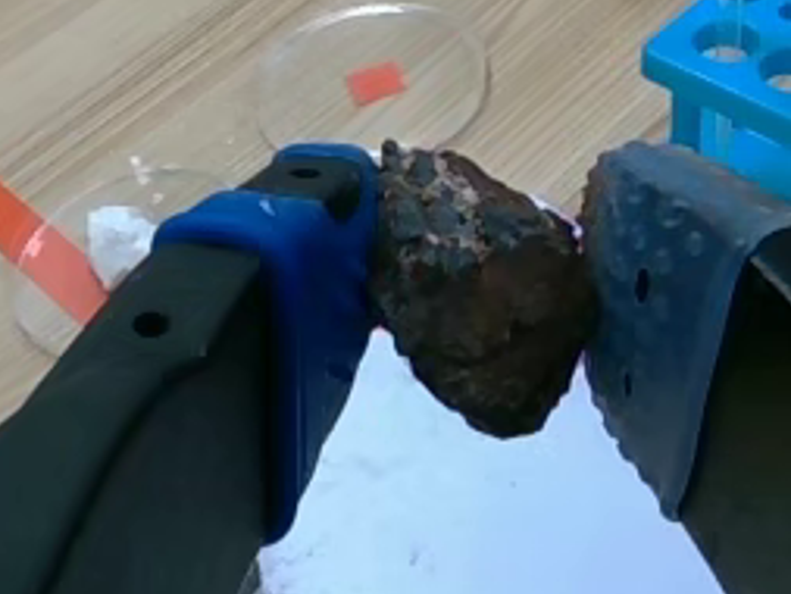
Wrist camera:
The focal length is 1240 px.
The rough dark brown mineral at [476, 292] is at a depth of 0.140 m.
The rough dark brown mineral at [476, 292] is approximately 0.028 m in width.
